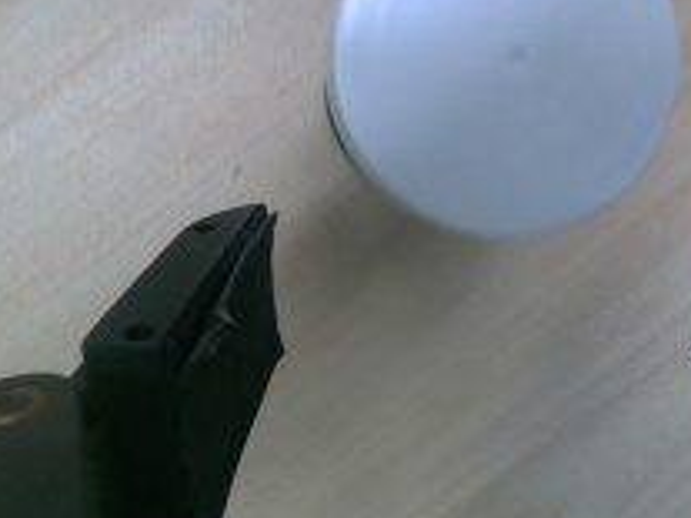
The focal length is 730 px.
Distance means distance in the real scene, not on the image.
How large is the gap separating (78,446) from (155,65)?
81 mm

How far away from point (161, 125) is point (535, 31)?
75 millimetres

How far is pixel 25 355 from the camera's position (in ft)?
0.44

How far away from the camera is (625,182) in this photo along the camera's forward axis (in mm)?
81

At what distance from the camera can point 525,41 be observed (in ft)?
0.25

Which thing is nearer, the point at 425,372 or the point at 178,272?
the point at 178,272

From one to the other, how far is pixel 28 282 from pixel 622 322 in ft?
0.36

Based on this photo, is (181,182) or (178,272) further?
(181,182)

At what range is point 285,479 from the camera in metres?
0.14

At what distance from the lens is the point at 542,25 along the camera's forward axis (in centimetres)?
7.6

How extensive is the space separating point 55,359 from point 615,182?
0.335ft

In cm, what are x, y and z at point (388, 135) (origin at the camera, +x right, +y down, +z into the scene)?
(0.5, -1.3, 7.8)

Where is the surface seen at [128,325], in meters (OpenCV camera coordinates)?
(-0.020, 0.006, 0.071)

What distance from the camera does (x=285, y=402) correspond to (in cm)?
14.0

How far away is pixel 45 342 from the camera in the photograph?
135 mm

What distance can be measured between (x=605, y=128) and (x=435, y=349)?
7.0cm

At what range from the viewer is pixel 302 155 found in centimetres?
13.2

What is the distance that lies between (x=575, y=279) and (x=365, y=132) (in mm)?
77

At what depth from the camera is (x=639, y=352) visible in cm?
14.3

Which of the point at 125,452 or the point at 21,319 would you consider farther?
the point at 21,319

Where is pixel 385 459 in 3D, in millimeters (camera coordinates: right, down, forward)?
(8, 39, 143)
